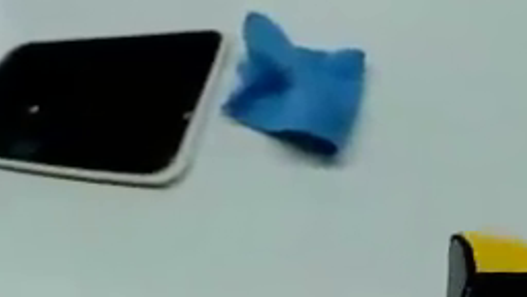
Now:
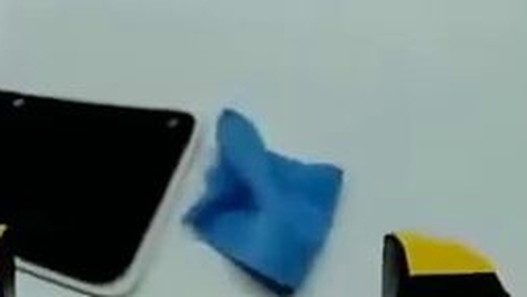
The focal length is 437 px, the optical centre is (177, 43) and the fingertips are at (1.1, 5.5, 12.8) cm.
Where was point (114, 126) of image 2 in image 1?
[144, 52]
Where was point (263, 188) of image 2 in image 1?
[294, 68]
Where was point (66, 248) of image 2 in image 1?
[112, 151]
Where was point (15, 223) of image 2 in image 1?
[56, 142]
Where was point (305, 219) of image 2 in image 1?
[338, 89]
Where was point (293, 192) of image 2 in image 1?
[322, 71]
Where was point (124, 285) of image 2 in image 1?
[173, 171]
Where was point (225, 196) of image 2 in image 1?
[258, 84]
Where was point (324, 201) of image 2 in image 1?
[352, 75]
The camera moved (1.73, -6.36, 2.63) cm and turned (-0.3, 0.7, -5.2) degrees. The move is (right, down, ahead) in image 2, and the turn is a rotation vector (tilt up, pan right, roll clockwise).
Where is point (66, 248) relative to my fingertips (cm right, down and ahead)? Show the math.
Match in image 1: (112, 151)
Lens distortion: too large to triangulate
Depth by eye ≈ 24.0 cm
Right of the camera ≈ -6.8 cm
Down from the camera ≈ 12.5 cm
From the fingertips = (right, down, depth) - fingertips = (-6.8, 12.5, 24.0) - (1.1, 5.5, 12.8) = (-7.9, 7.0, 11.2) cm
Between the fingers? no
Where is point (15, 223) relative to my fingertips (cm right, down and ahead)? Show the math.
Match in image 1: (56, 142)
Lens distortion: too large to triangulate
Depth by eye ≈ 26.2 cm
Right of the camera ≈ -10.9 cm
Down from the camera ≈ 12.1 cm
From the fingertips = (right, down, depth) - fingertips = (-10.9, 12.1, 26.2) - (1.1, 5.5, 12.8) = (-12.0, 6.6, 13.4) cm
Between the fingers? no
